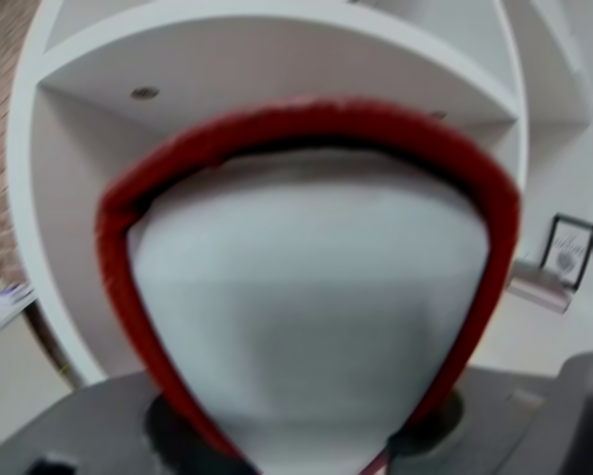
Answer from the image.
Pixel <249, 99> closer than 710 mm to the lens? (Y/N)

Y

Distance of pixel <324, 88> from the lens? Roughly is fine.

312 mm

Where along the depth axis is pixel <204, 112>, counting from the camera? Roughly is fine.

293 mm

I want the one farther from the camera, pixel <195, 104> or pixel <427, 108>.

Pixel <427, 108>

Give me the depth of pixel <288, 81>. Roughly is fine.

299 mm

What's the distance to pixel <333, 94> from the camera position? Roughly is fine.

317 mm

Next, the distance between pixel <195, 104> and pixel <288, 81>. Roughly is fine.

170 mm

